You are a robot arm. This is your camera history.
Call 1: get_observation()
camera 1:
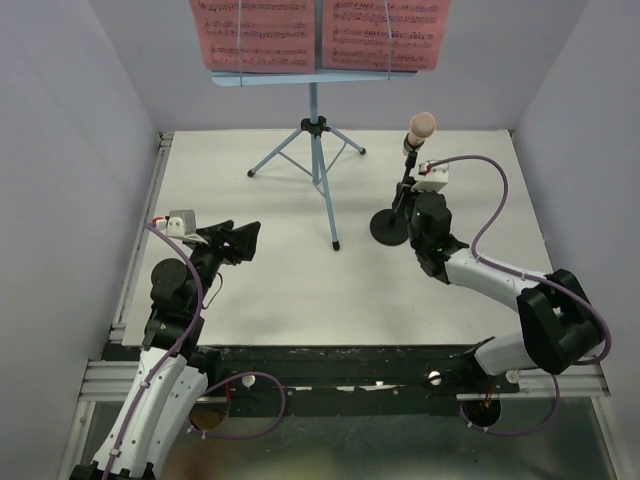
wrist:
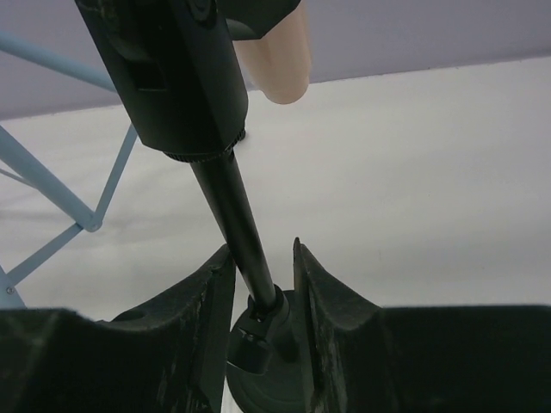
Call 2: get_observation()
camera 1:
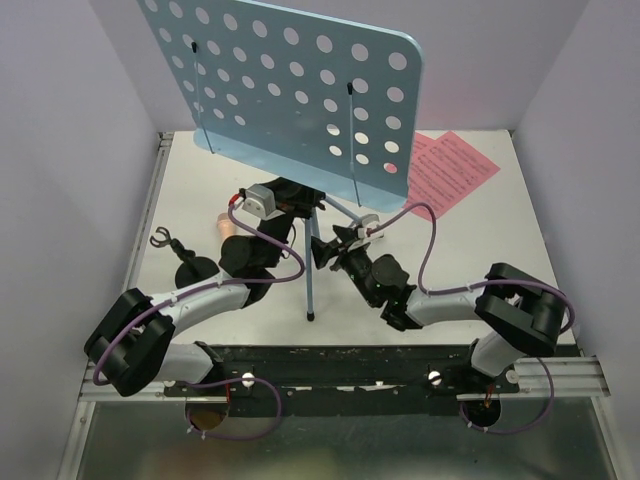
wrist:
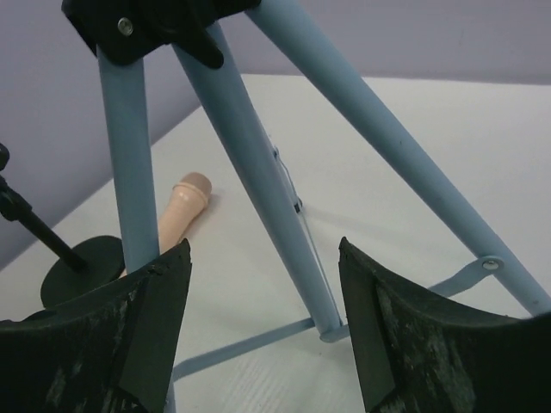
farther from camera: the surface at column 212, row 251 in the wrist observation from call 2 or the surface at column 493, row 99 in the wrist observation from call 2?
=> That's the surface at column 493, row 99 in the wrist observation from call 2.
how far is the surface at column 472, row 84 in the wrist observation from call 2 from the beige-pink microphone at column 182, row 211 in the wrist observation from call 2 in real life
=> roughly 46.5cm
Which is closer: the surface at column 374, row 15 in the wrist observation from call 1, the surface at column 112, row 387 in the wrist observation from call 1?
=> That's the surface at column 112, row 387 in the wrist observation from call 1.
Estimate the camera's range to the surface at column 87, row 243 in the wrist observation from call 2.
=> It's roughly 44.7cm from the lens.
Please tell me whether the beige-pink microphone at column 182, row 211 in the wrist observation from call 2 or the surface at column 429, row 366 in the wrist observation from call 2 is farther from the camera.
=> The farther one is the beige-pink microphone at column 182, row 211 in the wrist observation from call 2.
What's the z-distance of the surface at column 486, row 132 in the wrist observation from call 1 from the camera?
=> Roughly 40.1cm from the viewpoint.
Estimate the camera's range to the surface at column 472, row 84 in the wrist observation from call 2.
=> Close to 50.9cm.
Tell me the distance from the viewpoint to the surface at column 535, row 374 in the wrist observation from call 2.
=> Roughly 4.1cm from the viewpoint.
